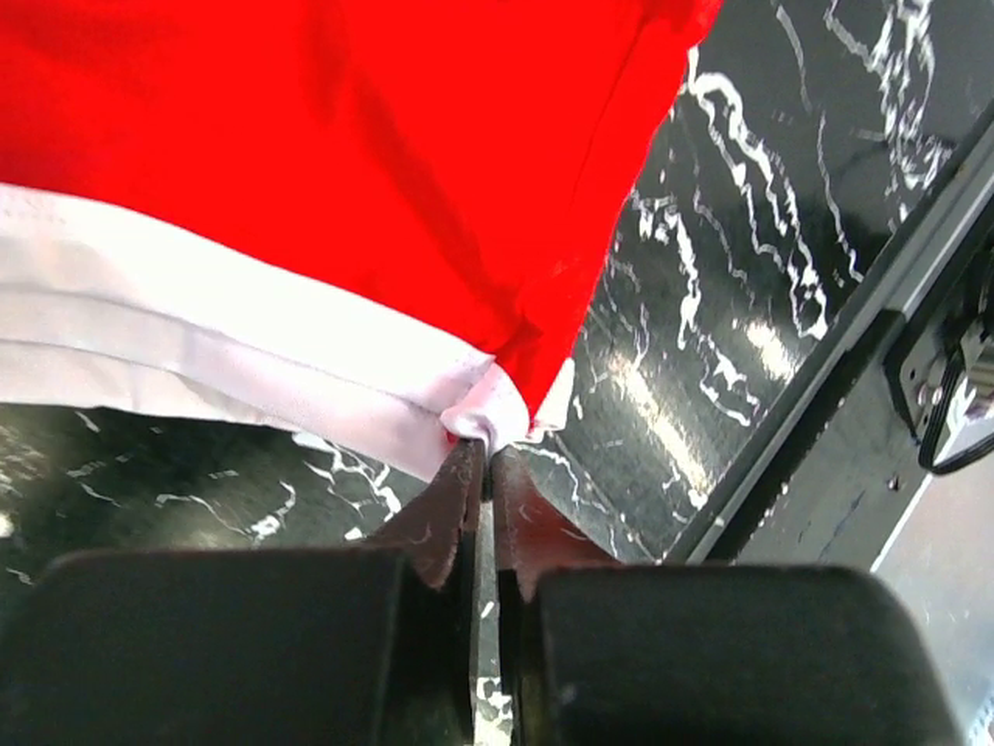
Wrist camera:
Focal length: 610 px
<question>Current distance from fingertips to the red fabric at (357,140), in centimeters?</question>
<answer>8.7 centimeters.</answer>
